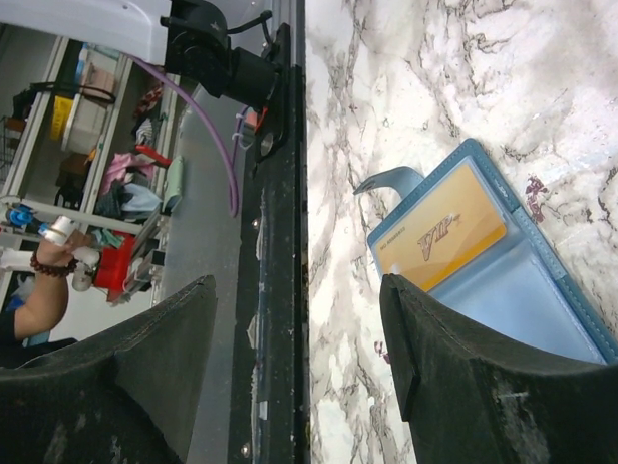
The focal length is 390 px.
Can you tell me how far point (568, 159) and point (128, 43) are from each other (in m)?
0.42

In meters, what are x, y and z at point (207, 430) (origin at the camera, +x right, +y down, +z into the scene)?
(-0.121, 0.236, 0.466)

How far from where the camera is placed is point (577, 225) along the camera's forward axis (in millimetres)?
178

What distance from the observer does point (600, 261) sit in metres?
0.17

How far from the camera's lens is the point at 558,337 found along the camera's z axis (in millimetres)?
170

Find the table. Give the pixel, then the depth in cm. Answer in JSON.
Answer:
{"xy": [442, 70], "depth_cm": 27.4}

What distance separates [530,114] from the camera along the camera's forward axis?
21.0 cm

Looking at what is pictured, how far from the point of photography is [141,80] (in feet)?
8.90

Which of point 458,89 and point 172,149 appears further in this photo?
point 172,149

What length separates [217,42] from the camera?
43.4cm

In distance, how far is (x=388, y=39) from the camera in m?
0.34

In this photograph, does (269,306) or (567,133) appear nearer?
(567,133)

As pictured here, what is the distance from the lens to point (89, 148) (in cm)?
216.5

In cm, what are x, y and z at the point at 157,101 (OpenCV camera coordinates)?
(-103.8, -88.7, 269.1)

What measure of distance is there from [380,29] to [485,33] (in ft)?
0.41

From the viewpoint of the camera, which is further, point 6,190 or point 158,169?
point 158,169

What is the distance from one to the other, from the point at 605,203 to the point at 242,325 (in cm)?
36.8

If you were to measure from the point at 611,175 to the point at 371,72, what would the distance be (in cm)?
22.6
